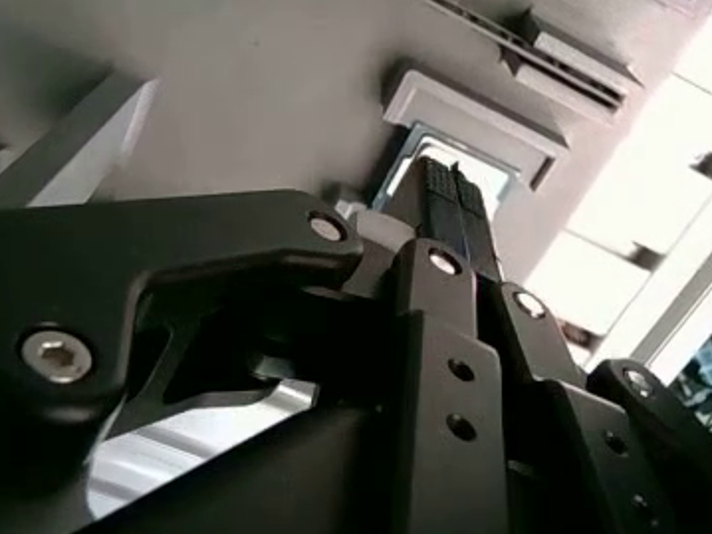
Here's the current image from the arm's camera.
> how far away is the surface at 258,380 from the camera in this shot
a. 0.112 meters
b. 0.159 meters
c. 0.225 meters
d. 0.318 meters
a
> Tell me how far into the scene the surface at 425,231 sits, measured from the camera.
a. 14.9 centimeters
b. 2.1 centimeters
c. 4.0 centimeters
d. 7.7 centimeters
a
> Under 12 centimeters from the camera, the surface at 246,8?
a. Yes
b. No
b
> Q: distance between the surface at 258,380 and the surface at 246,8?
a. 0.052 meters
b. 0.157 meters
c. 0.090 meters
b
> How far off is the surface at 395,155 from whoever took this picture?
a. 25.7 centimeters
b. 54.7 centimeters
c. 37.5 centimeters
a
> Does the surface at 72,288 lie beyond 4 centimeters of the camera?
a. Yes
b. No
a
